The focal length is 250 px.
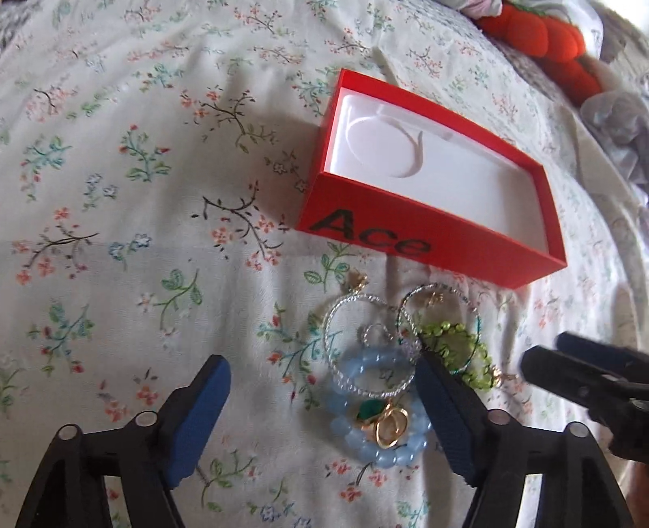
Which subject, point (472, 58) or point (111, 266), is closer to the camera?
point (111, 266)

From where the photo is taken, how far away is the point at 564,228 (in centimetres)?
27.7

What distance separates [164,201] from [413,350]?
0.558 feet

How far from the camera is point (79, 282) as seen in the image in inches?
4.58

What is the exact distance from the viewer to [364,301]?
0.172 metres

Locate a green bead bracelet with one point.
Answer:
[467, 349]

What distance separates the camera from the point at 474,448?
6.2 cm

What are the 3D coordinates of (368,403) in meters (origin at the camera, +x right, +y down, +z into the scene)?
(0.023, 0.069, 0.147)

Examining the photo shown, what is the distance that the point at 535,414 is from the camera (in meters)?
0.172

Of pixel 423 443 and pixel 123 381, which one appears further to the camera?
pixel 423 443

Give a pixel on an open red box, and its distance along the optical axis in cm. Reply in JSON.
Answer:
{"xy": [438, 236], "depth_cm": 15.4}

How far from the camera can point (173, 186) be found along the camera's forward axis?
0.151m

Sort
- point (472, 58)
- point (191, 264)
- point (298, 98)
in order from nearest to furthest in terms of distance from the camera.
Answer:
1. point (191, 264)
2. point (298, 98)
3. point (472, 58)

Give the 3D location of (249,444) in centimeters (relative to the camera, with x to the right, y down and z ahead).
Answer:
(-3.7, 8.3, 12.4)

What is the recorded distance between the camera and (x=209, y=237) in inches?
5.88

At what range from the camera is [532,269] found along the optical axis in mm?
174

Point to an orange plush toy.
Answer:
[544,45]

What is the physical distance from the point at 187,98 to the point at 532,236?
0.889 ft

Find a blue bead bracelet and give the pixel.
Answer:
(377,435)

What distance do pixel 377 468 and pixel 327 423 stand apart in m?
0.040

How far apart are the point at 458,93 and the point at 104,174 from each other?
1.353ft
